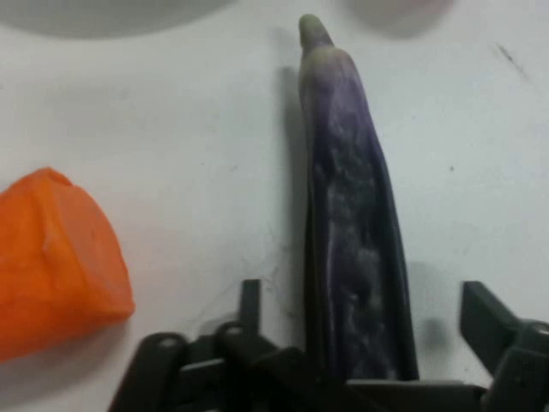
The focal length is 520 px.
measured depth of pixel [23, 263] ... 0.17 m
d_depth(pixel [493, 75], pixel [86, 377]) ... 0.05 m
pixel [407, 269] depth ... 0.22 m
pixel [527, 41] camera distance ... 0.26 m
distance camera to pixel [185, 57] ... 0.25 m
distance from pixel [86, 377] to pixel [94, 171] ... 0.09 m
